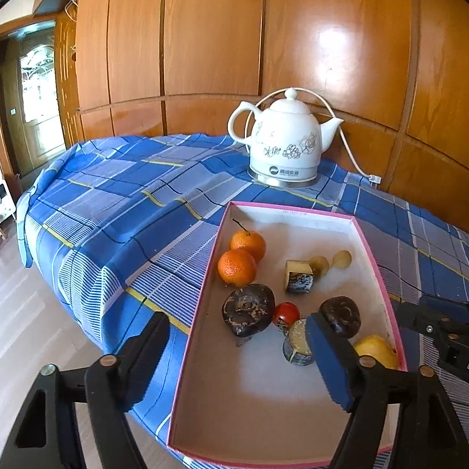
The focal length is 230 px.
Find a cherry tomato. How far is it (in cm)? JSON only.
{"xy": [286, 313], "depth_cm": 18.9}
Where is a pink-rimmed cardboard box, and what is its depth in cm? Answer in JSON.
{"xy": [348, 276], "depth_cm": 25.1}
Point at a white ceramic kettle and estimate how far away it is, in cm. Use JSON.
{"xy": [286, 142], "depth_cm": 36.6}
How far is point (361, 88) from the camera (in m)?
0.368
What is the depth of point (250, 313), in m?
0.184
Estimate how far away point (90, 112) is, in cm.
85.0
